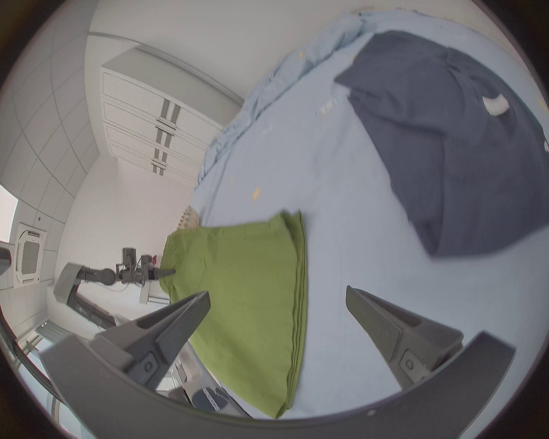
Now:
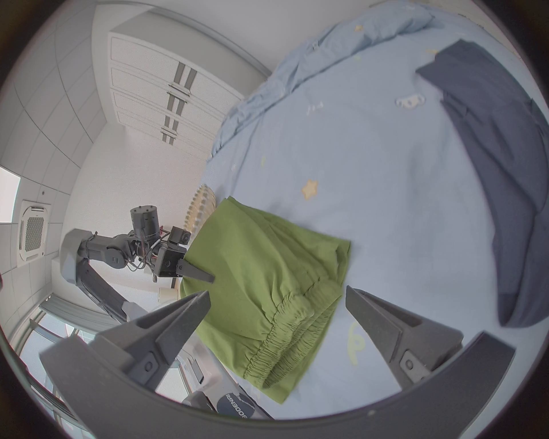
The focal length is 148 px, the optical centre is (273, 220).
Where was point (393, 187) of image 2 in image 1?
[305, 174]
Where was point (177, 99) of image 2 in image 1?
[164, 133]
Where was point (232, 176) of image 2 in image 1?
[211, 197]
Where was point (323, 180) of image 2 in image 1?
[265, 184]
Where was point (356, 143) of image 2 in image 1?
[287, 151]
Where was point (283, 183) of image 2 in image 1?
[242, 192]
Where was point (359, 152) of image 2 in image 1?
[287, 156]
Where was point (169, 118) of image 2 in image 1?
[158, 150]
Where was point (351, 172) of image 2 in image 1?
[281, 172]
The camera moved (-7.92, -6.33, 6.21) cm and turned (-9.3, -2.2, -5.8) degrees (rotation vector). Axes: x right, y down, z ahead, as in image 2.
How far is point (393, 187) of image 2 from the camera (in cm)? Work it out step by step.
In image 1: (305, 174)
Lens distortion: too large to triangulate
Depth by eye ≈ 15.1 cm
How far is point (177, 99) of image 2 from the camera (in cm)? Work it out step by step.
In image 1: (164, 133)
Lens distortion: too large to triangulate
Depth by eye ≈ 106.5 cm
